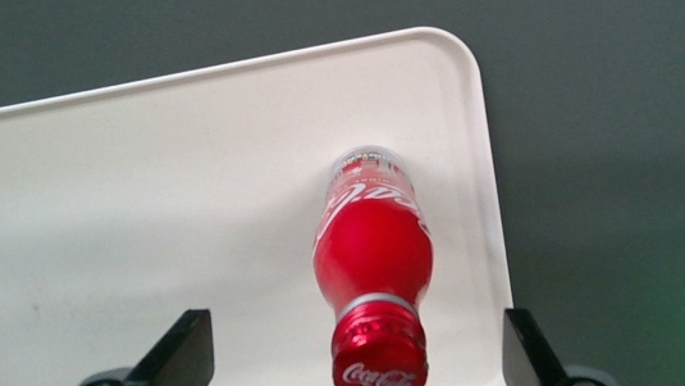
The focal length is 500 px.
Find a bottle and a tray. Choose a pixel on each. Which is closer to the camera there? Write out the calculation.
Bottle: at (373, 244), depth ≈ 18.5 cm
Tray: at (131, 204), depth ≈ 31.0 cm
Depths: 18.5 < 31.0
Closer to the camera: bottle
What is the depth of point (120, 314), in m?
0.328
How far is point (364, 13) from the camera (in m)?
0.294
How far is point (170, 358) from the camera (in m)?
0.113
